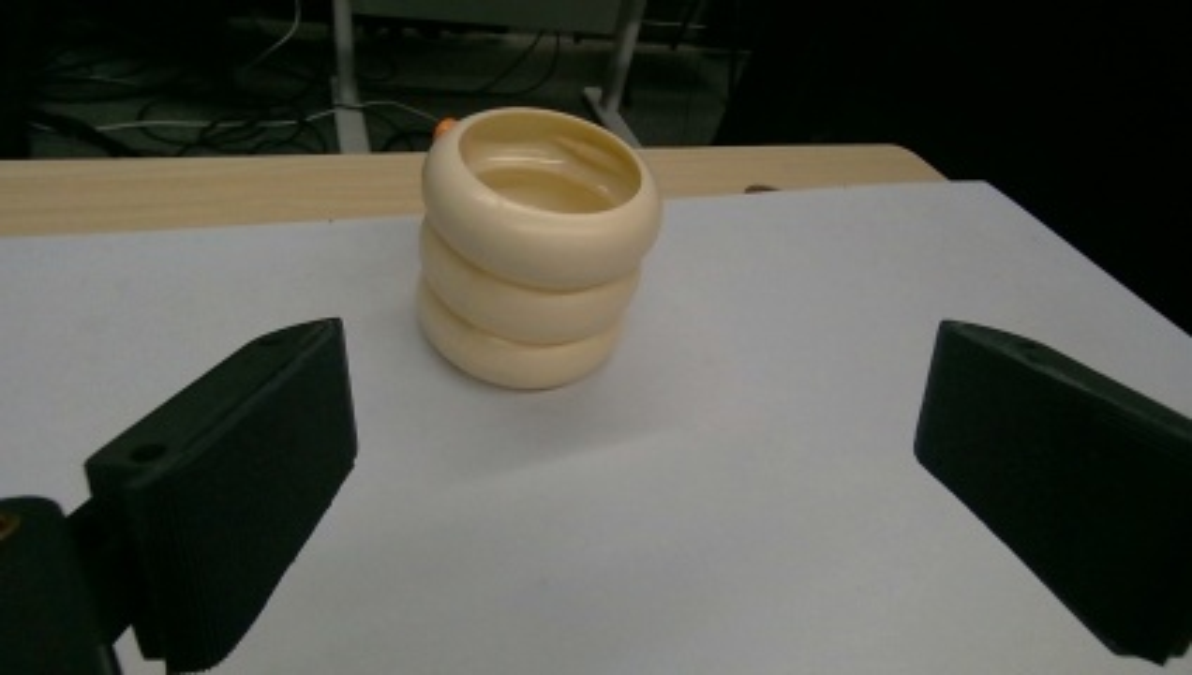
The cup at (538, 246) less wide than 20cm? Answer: Yep
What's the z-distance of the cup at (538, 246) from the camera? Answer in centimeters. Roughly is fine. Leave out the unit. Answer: 23
